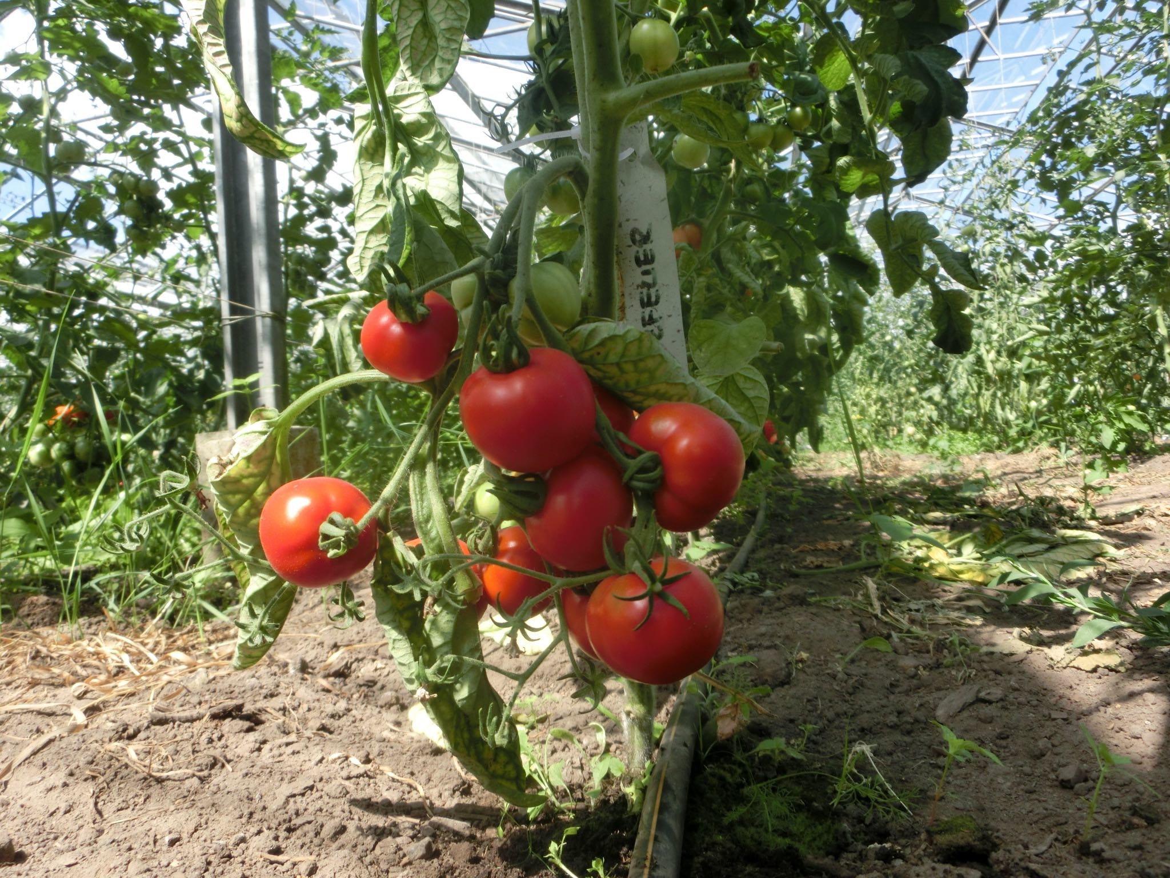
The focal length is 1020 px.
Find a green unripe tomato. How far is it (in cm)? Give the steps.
Pixel: (553, 293)
Edge pixels: (531, 268), (578, 319)
Size in the image = √((578 - 531)² + (319 - 268)²) = 69 px
Actual size ≈ 3.5 cm
Depth = focal length × actual size / size in the image = 1020 × 3.5 / 69 = 51.7 cm
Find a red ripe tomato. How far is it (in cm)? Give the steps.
Pixel: (529, 412)
Edge pixels: (464, 425), (592, 400)
Size in the image = √((592 - 464)² + (425 - 400)²) = 130 px
Actual size ≈ 5.6 cm
Depth = focal length × actual size / size in the image = 1020 × 5.6 / 130 = 43.9 cm
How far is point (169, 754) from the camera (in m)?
0.811
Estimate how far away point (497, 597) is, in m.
0.528
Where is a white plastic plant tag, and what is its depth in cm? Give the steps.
Pixel: (648, 246)
Edge pixels: (632, 127), (684, 368)
Size in the image = √((684 - 632)² + (368 - 127)²) = 247 px
Actual size ≈ 14.4 cm
Depth = focal length × actual size / size in the image = 1020 × 14.4 / 247 = 59.5 cm
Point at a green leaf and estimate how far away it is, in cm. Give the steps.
Pixel: (456, 692)
Edge pixels: (379, 545), (524, 807)
Size in the image = √((524 - 379)² + (807 - 545)²) = 299 px
Actual size ≈ 16.2 cm
Depth = focal length × actual size / size in the image = 1020 × 16.2 / 299 = 55.3 cm
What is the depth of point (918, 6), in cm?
70.7
